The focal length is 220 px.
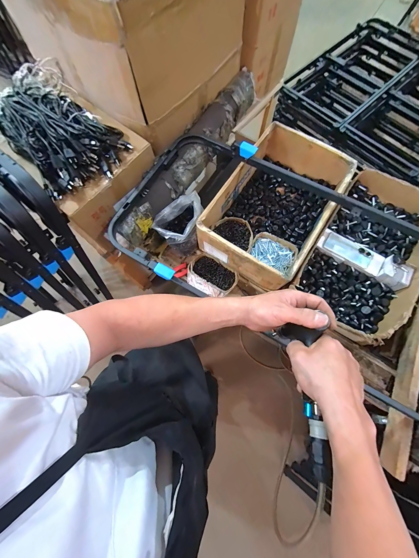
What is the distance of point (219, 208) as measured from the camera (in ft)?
2.647

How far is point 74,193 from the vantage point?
66.3 centimetres

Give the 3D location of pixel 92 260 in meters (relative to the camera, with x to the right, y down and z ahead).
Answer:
(-0.811, -0.125, 1.544)

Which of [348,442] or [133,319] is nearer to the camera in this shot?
[348,442]

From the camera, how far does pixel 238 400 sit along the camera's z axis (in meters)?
1.335

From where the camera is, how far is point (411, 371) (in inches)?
23.91

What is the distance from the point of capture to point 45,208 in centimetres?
61.6

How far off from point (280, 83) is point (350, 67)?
0.749 m

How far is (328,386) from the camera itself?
0.285 metres

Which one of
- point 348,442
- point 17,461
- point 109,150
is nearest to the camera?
point 17,461

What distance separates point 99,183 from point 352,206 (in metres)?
0.775

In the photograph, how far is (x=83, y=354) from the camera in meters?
0.292

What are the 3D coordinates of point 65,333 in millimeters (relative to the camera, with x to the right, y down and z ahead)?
(-187, 71, 289)

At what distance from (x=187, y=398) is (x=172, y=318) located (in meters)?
0.340

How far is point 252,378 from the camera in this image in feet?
4.438

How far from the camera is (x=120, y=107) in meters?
0.712

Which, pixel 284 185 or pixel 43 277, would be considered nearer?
pixel 43 277

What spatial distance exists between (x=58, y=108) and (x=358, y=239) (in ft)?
3.667

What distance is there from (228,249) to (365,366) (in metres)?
0.647

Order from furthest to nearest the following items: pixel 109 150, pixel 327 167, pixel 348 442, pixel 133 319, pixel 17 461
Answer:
pixel 327 167 → pixel 109 150 → pixel 133 319 → pixel 348 442 → pixel 17 461

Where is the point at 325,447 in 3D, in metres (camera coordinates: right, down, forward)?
(0.149, 0.217, 0.286)

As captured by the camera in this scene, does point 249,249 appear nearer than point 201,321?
No

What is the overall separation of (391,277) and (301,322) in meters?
0.599
